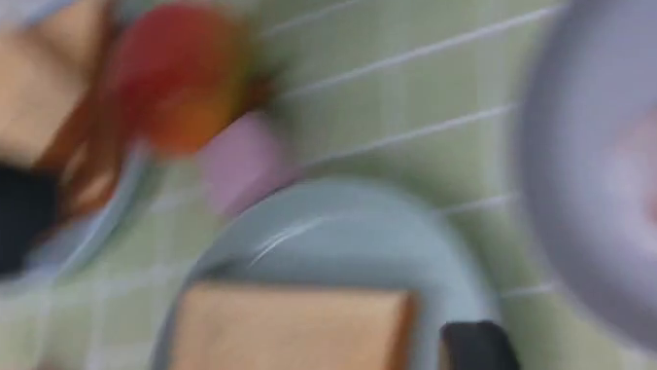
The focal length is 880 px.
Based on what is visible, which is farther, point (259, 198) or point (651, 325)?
point (259, 198)

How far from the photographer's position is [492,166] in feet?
1.243

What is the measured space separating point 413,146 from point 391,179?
0.018 meters

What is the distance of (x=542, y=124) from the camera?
1.198 feet

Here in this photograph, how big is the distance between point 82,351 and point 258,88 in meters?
0.183

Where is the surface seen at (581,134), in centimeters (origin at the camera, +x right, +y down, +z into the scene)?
(10.0, -2.0, 35.5)

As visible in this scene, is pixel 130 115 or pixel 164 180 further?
pixel 164 180

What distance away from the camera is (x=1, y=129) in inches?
19.38

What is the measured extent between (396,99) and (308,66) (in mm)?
60

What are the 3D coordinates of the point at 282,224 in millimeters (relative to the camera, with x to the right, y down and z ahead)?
(-22, 19, 420)

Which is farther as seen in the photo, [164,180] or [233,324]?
[164,180]

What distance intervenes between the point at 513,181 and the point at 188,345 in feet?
0.522

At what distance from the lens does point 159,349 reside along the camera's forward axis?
44.3 cm

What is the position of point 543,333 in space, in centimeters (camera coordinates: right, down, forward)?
(8.3, 5.7, 34.8)

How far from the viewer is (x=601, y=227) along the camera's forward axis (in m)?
0.340

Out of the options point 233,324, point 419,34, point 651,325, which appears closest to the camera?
point 651,325

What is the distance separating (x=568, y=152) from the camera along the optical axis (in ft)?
1.168

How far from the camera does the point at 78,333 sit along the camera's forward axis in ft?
1.666

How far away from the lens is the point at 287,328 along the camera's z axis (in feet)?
1.221

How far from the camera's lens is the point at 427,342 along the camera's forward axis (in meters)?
0.368

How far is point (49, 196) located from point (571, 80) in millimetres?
211

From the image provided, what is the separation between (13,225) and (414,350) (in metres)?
0.171

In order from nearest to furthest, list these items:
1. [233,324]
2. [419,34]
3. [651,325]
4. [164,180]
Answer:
[651,325], [233,324], [419,34], [164,180]
